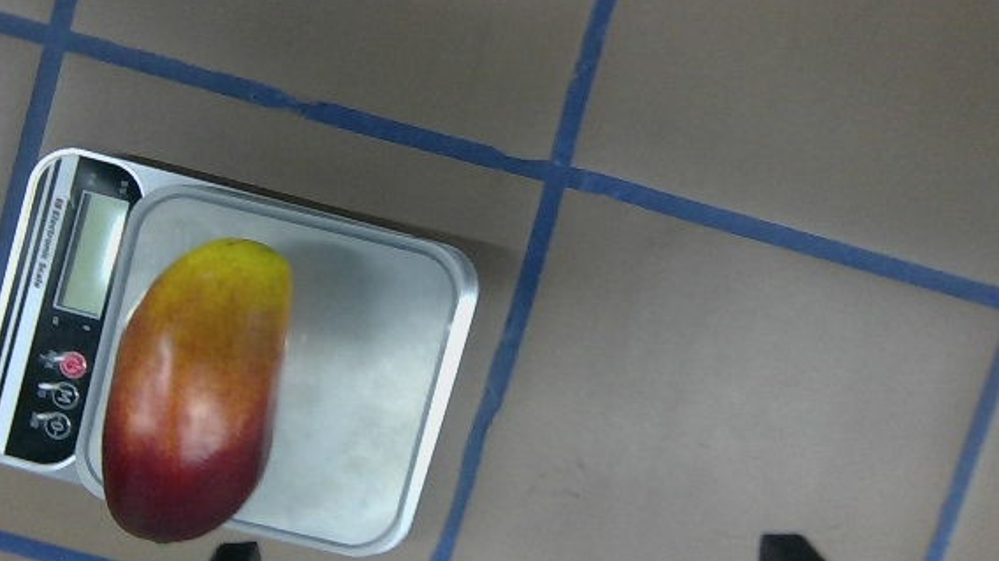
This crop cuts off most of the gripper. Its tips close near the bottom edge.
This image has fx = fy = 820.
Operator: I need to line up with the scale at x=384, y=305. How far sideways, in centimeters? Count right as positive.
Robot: -3.8
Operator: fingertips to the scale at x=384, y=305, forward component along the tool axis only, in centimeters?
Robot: 19.2
